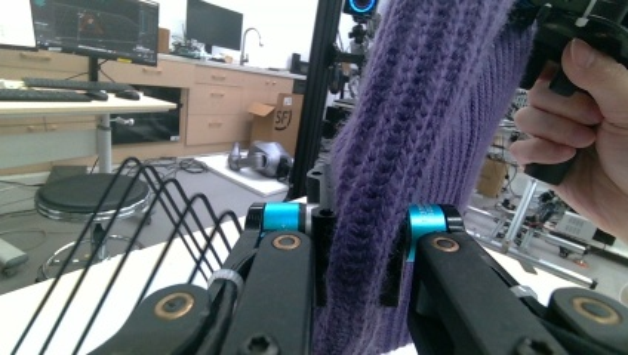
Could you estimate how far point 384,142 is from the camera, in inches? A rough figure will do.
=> 3
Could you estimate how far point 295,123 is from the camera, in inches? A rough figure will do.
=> 130
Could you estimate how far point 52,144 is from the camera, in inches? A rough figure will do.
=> 62
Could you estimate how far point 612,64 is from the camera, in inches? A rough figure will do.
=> 7
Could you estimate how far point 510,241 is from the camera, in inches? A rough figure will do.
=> 79
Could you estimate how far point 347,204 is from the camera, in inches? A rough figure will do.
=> 3
